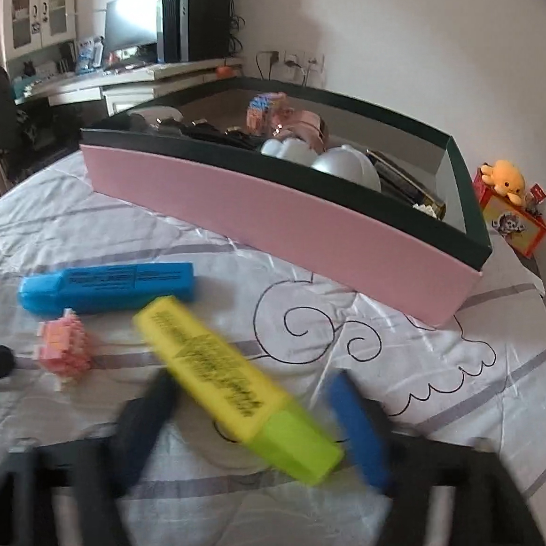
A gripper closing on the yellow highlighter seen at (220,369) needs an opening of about 1.0 inches.
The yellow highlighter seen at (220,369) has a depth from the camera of 4.0 inches.
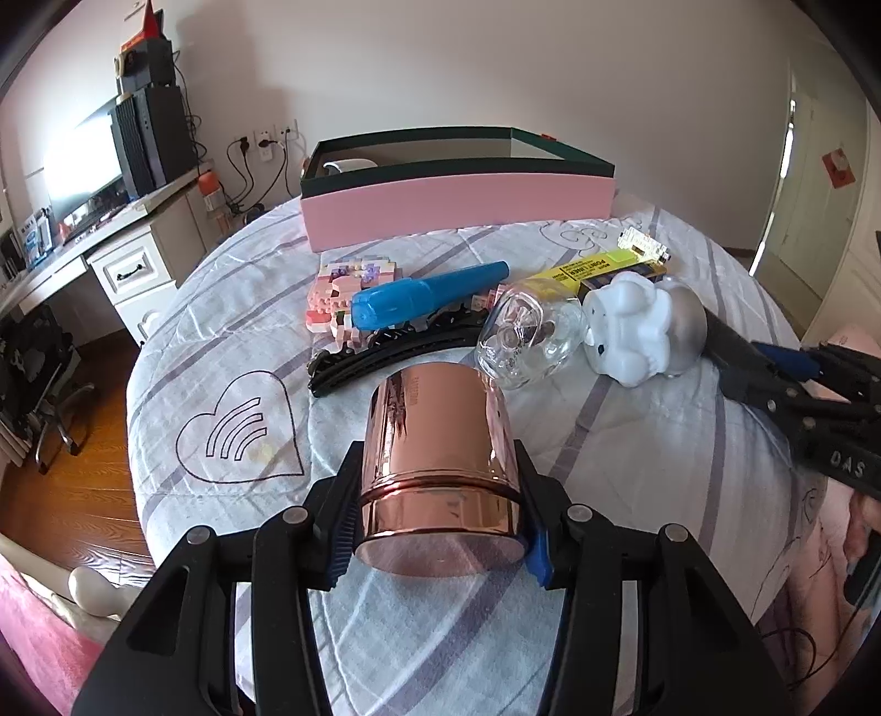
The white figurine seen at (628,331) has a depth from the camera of 4.6 inches.
